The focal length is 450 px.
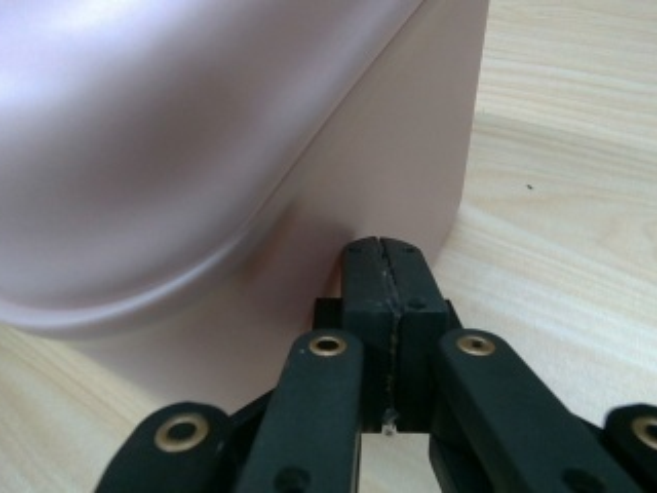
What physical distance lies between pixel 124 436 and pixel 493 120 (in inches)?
9.35

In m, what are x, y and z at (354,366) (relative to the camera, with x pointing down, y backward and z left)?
(0.018, -0.067, -0.004)

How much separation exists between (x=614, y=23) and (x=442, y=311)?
31.5 centimetres

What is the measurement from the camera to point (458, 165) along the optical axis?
0.181 m

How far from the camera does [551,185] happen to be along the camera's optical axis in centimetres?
21.6

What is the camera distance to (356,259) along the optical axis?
98mm

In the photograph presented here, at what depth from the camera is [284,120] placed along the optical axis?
7.2 centimetres

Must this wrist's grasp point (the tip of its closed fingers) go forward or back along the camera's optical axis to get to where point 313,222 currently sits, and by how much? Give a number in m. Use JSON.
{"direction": "back", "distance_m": 0.023}

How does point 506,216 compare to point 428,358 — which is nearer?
point 428,358

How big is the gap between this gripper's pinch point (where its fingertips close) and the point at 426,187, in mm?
60

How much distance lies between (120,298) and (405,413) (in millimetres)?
54

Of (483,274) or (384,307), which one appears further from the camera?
(483,274)

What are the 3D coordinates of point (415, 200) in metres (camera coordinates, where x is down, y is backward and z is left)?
(-0.016, -0.152, -0.030)

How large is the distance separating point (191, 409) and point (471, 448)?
4.1 cm

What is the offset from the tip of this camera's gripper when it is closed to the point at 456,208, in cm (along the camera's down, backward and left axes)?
(-2.4, -9.0, -4.7)

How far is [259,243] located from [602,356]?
0.488 feet

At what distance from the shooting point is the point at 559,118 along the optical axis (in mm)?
243

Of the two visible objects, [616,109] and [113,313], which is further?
[616,109]

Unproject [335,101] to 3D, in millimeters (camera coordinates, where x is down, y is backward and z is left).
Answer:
(-25, -77, -1)

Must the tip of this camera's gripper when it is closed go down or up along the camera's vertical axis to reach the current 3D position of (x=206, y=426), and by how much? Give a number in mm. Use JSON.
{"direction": "down", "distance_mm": 17}

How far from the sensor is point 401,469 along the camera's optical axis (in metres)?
0.153

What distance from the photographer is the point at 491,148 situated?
237 mm

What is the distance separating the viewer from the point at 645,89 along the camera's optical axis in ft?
0.810

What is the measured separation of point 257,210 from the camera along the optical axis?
75 millimetres

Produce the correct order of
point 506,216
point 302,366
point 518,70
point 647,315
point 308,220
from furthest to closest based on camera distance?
1. point 518,70
2. point 506,216
3. point 647,315
4. point 308,220
5. point 302,366

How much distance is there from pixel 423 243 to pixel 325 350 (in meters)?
0.113

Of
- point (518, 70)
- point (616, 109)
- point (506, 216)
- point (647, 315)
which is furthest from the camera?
point (518, 70)
